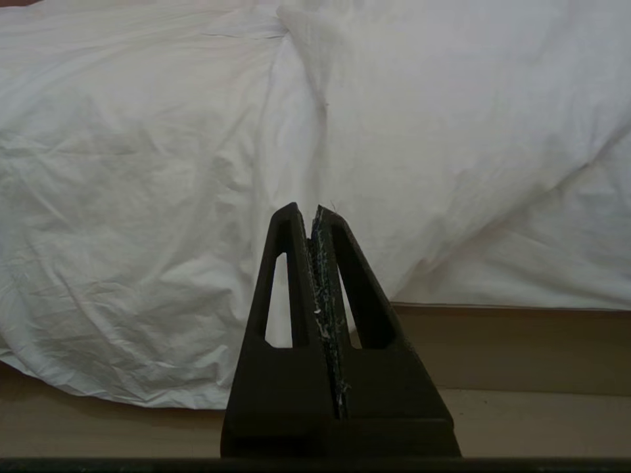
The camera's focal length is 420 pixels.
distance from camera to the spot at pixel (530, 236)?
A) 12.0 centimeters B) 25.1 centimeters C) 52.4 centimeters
C
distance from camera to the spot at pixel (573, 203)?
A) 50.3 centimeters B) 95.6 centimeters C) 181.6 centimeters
A
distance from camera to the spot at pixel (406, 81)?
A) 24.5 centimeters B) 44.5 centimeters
B
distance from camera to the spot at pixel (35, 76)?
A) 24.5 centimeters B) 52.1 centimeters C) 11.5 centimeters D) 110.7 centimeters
B
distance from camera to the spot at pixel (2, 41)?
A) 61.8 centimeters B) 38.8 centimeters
A
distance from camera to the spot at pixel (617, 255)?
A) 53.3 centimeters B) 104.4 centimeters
A
